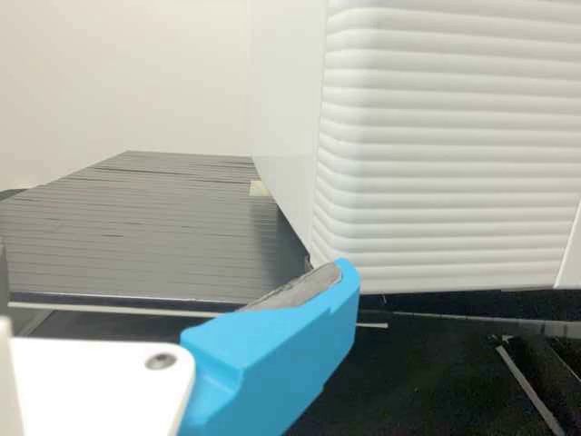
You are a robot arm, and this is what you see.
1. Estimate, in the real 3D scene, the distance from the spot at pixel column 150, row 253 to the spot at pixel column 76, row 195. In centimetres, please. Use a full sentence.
The Euclidean distance from the spot at pixel column 150, row 253 to the spot at pixel column 76, row 195 measures 22.1cm.
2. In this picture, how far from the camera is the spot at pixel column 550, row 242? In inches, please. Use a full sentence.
Looking through the camera, the spot at pixel column 550, row 242 is about 8.2in away.
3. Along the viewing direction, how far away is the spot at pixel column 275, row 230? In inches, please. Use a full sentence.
The camera is separated from the spot at pixel column 275, row 230 by 16.3in.
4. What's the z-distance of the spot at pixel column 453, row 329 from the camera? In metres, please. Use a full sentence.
In camera coordinates, the spot at pixel column 453, row 329 has a depth of 0.272m.
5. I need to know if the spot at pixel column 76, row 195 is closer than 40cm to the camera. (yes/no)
no
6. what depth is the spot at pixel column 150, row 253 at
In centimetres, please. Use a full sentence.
The spot at pixel column 150, row 253 appears at a camera distance of 35.0cm.
